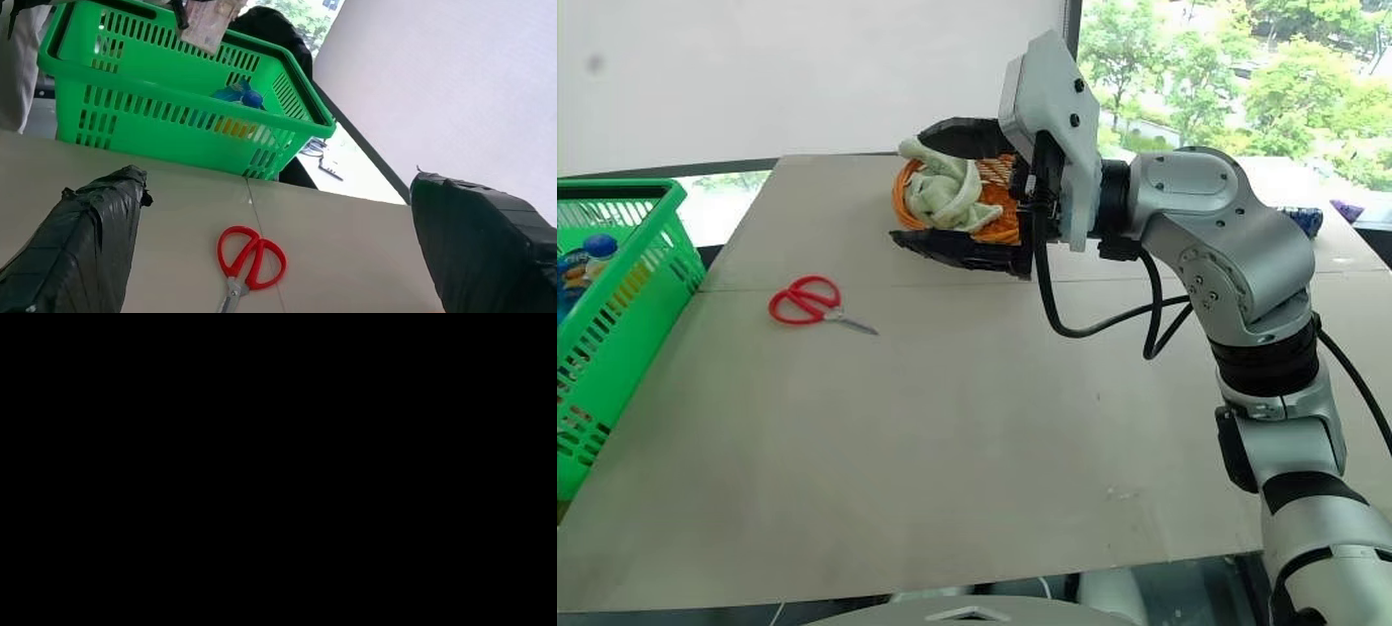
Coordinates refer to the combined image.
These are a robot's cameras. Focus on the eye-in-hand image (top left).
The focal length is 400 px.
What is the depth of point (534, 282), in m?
0.061
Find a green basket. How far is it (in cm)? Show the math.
Pixel: (182, 107)
Opposite edges: (39, 58), (330, 115)
Apparent size = √((330 − 39)² + (115 − 58)²) = 297 px
Physical size ≈ 38.8 cm
Distance from the camera = focal length × physical size / apparent size = 400 × 38.8 / 297 = 52.3 cm
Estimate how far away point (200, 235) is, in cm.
47.3
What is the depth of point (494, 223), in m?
0.070
